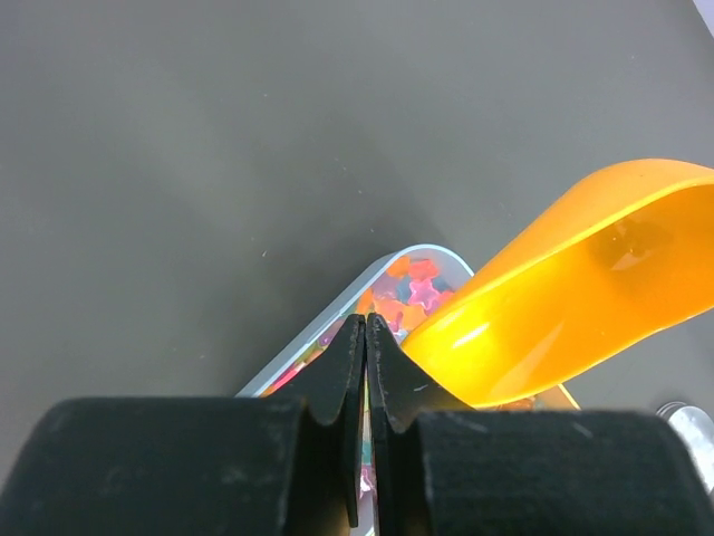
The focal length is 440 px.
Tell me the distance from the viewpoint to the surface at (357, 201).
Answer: The depth of the surface at (357, 201) is 29.7 cm.
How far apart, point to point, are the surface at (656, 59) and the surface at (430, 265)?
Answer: In the real scene, the surface at (656, 59) and the surface at (430, 265) are separated by 35.2 cm, point to point.
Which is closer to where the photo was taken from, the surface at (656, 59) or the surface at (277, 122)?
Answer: Of the surface at (656, 59) and the surface at (277, 122), the camera is closer to the surface at (277, 122).
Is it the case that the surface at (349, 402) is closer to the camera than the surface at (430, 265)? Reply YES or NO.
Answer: YES
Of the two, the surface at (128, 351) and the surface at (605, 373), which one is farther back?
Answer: Comparing the surface at (605, 373) and the surface at (128, 351), the more distant object is the surface at (605, 373).
